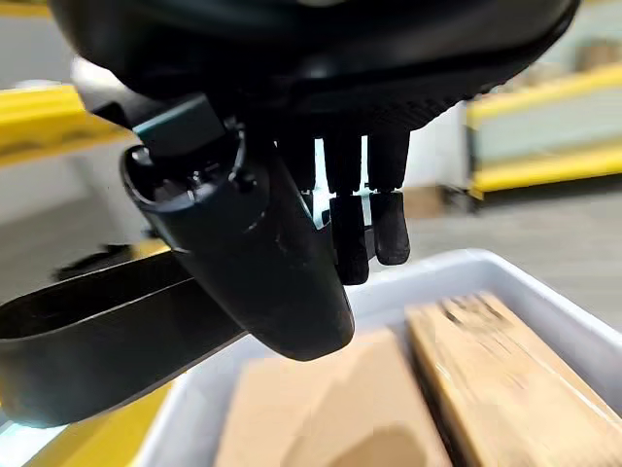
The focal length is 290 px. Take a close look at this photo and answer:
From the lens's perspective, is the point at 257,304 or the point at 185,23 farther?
the point at 257,304

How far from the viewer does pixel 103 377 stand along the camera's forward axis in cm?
9.5

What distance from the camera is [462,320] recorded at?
397 mm

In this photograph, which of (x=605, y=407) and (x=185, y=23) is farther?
(x=605, y=407)

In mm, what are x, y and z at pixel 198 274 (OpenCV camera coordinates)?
(-25, 7, 65)

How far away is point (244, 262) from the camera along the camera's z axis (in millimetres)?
65

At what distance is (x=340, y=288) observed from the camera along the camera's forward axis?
0.09 m

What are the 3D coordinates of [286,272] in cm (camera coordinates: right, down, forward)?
(-0.5, 0.7, 7.0)

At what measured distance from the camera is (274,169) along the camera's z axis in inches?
2.45

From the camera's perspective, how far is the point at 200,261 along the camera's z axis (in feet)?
0.20

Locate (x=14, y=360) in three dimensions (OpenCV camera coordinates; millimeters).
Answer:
(-88, 35, 86)

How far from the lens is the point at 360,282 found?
116 millimetres

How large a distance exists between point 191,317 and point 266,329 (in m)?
0.04

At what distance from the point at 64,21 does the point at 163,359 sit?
97 millimetres

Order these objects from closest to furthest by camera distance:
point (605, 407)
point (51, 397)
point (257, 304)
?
point (257, 304) < point (51, 397) < point (605, 407)

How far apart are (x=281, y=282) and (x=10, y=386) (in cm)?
9.3

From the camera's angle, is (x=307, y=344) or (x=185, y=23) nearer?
(x=185, y=23)

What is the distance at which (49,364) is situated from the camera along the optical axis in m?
0.09

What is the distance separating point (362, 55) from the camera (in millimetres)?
49

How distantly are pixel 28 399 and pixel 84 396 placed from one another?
0.053 ft

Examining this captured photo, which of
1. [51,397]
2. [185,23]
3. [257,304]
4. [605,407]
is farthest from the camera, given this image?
[605,407]

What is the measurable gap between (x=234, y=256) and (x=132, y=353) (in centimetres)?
6.5

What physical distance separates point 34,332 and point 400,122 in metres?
0.17
